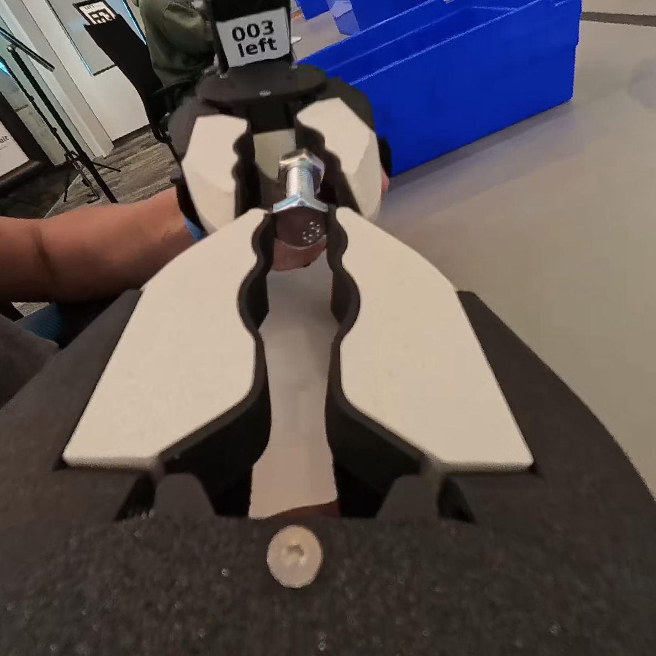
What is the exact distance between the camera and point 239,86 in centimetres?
22.0

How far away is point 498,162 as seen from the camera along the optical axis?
37.8 centimetres

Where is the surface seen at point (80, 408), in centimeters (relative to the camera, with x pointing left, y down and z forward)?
(3.9, 1.2, 7.1)

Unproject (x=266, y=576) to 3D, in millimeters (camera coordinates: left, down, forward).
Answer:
(7, 26, 53)

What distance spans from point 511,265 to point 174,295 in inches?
9.86

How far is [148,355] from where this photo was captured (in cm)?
7.9

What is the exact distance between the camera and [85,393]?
2.86 inches

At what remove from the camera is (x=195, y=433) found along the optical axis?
0.226 ft

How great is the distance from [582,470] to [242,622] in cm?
4.9

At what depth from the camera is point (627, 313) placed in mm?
239

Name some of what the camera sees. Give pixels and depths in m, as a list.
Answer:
- grey table [574, 234]: 0.289 m
- silver bolt [300, 186]: 0.134 m

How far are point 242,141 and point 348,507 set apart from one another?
17.3 centimetres

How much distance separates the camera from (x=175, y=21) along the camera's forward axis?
69.37 inches

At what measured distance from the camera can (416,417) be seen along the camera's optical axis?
0.07 metres

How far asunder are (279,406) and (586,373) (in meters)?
0.16
